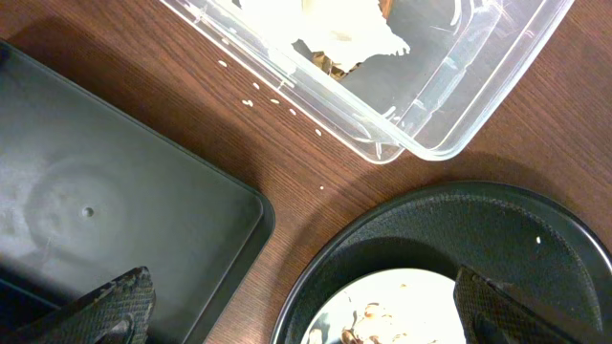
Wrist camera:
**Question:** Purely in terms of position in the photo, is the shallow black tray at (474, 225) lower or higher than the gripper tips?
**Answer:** higher

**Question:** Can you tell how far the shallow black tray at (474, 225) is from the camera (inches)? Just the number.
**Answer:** 11.6

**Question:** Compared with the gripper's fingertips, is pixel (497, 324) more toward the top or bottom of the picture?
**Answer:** bottom

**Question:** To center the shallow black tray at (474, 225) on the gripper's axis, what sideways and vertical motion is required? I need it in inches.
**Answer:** 6.4 to the right and 4.0 down

